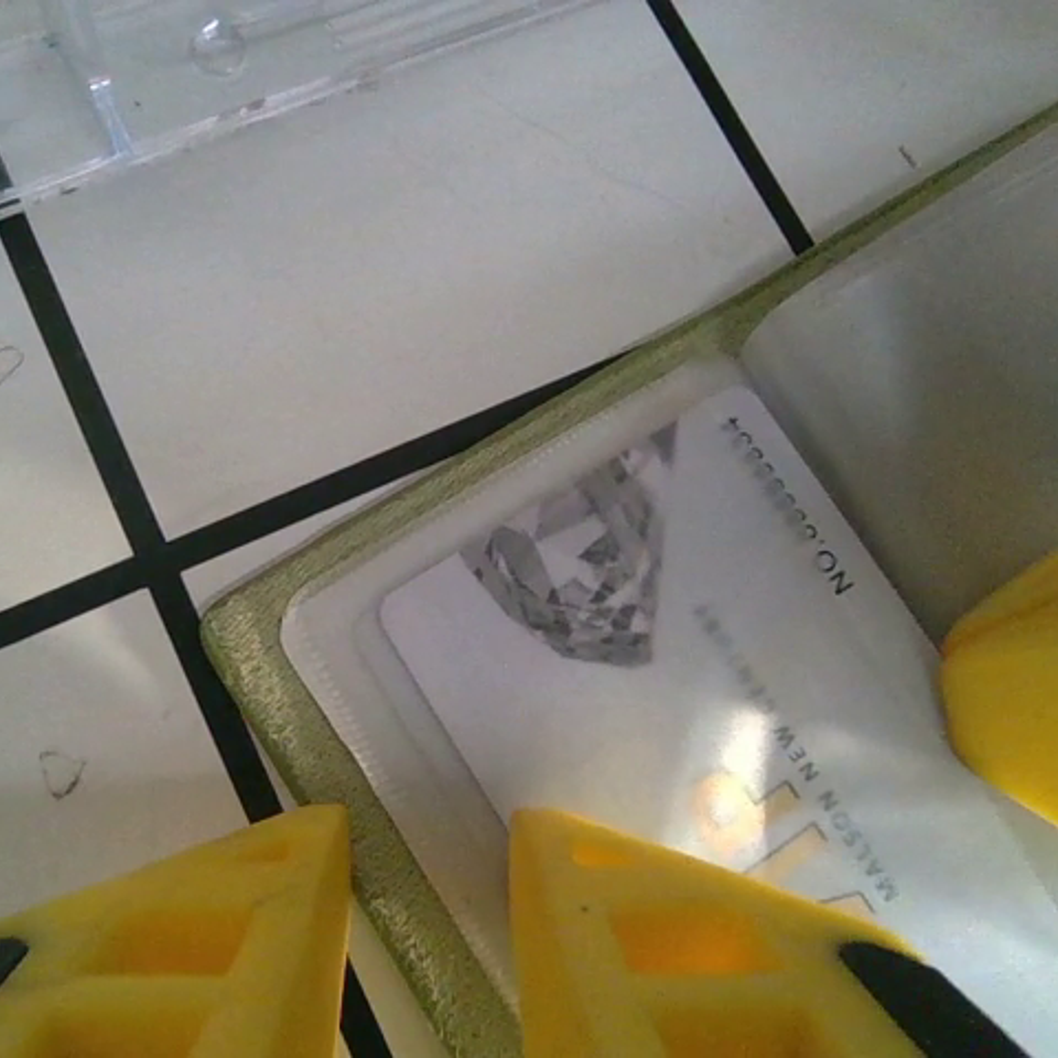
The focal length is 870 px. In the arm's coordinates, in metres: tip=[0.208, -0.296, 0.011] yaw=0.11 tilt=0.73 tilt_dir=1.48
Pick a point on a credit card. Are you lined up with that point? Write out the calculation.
Credit card: at (662, 640)
Spot straight below the gripper: (427, 851)
Gap right in the picture ≈ 0.027 m
Gap up in the picture ≈ 0.022 m
Picture right, in the arm's axes = (cos(yaw), sin(yaw)) = (cos(0.11), sin(0.11)) = (0.994, 0.110)
Picture up, in the arm's axes = (-sin(yaw), cos(yaw)) = (-0.110, 0.994)
Move = gap right × picture right + gap up × picture up = 0.027 × (0.994, 0.110) + 0.022 × (-0.110, 0.994) = (0.024, 0.025) m
Goal = tip + move = (0.208, -0.296) + (0.024, 0.025) = (0.232, -0.271) m
Length of the move = √(0.024² + 0.025²) = 0.035 m
Lined up (within 0.02 m)? 0.035 ≥ 0.02, so no
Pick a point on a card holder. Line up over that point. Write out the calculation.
Card holder: at (305, 664)
Spot straight below the gripper: (427, 851)
Gap right in the picture ≈ -0.013 m
Gap up in the picture ≈ 0.020 m
Picture right, in the arm's axes = (cos(yaw), sin(yaw)) = (cos(0.11), sin(0.11)) = (0.994, 0.110)
Picture up, in the arm's axes = (-sin(yaw), cos(yaw)) = (-0.110, 0.994)
Move = gap right × picture right + gap up × picture up = -0.013 × (0.994, 0.110) + 0.020 × (-0.110, 0.994) = (-0.015, 0.018) m
Goal = tip + move = (0.208, -0.296) + (-0.015, 0.018) = (0.193, -0.278) m
Length of the move = √((-0.015)² + 0.018²) = 0.023 m
Lined up before the move (within 0.02 m)? 0.023 ≥ 0.02, so no
